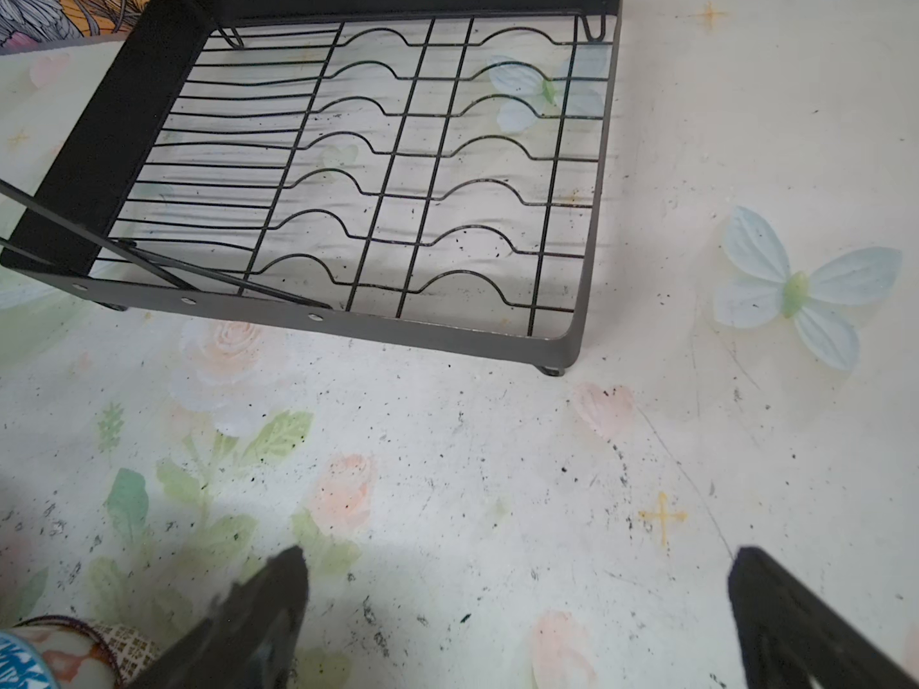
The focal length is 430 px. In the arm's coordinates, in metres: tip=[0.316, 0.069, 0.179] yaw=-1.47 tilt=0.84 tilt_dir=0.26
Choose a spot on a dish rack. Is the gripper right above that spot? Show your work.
Dish rack: pixel (332, 157)
Where the gripper would land: (567, 527)
Offset right in the picture ≈ -0.172 m
Offset up in the picture ≈ 0.255 m
Picture right, in the arm's axes = (cos(yaw), sin(yaw)) = (cos(-1.47), sin(-1.47)) = (0.101, -0.995)
Picture up, in the arm's axes = (-sin(yaw), cos(yaw)) = (0.995, 0.101)
Move = offset right × picture right + offset up × picture up = -0.172 × (0.101, -0.995) + 0.255 × (0.995, 0.101) = (0.236, 0.197) m
New position = tip + move = (0.316, 0.069) + (0.236, 0.197) = (0.552, 0.266) m
Length of the move = √(0.236² + 0.197²) = 0.307 m
Lined up (within 0.02 m)? 0.307 ≥ 0.02, so no
